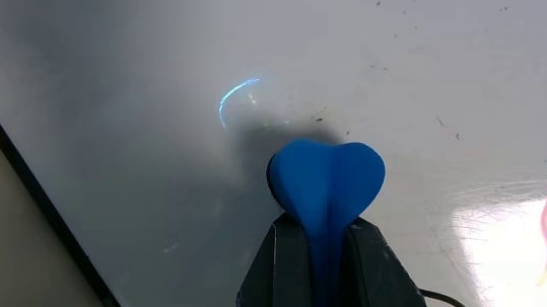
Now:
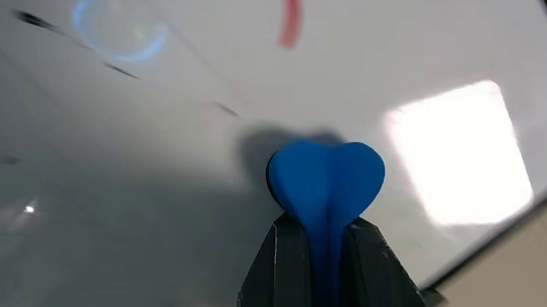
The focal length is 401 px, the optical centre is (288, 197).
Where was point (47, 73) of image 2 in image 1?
hidden
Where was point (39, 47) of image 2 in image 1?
hidden
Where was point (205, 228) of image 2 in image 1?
out of view
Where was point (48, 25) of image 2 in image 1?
hidden
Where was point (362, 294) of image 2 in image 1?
on the gripper
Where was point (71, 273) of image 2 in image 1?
out of view
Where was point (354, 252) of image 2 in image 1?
on the gripper
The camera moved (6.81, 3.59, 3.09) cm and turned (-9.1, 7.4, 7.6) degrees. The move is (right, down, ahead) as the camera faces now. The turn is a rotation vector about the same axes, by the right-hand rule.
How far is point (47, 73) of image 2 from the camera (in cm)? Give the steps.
Match in image 1: hidden, so can't triangulate
Depth by eye ≈ 11.1 cm
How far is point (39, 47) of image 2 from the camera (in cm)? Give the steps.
Match in image 1: hidden, so can't triangulate
Depth by eye ≈ 10.9 cm
